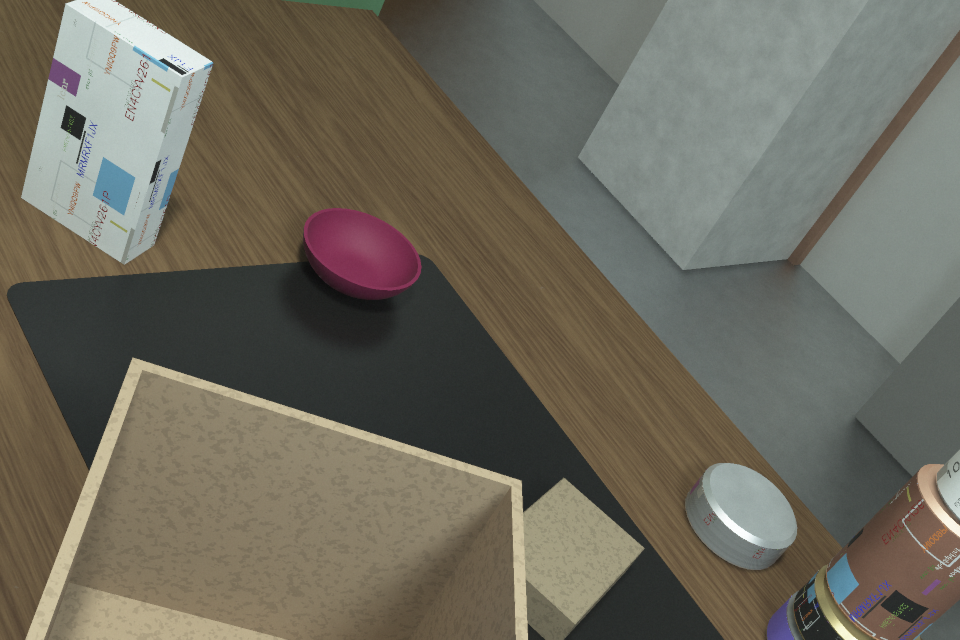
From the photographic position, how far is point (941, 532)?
2.301 ft

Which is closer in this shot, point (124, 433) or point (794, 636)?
point (124, 433)

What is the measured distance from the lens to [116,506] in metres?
0.574

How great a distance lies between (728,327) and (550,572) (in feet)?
6.953

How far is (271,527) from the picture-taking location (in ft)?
1.914

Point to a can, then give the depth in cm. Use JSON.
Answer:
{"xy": [740, 516], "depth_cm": 85.5}

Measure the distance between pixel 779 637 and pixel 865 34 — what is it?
80.89 inches

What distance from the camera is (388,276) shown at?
3.086 feet

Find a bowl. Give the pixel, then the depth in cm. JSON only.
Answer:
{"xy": [360, 254], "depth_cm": 95.0}

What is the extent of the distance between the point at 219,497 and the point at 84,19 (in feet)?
1.177

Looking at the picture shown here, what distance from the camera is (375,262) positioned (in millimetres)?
950

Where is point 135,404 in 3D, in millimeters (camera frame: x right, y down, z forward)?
(-163, 40, 530)

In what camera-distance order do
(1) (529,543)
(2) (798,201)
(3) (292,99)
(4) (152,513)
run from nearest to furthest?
(4) (152,513) < (1) (529,543) < (3) (292,99) < (2) (798,201)

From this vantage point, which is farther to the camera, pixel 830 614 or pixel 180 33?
pixel 180 33

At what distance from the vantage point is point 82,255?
0.814 meters

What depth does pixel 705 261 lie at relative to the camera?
2.919m

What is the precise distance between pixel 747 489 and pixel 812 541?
94 millimetres

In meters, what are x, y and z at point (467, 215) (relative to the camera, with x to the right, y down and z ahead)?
(-0.012, -0.101, 1.085)

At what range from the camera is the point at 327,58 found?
1205 millimetres
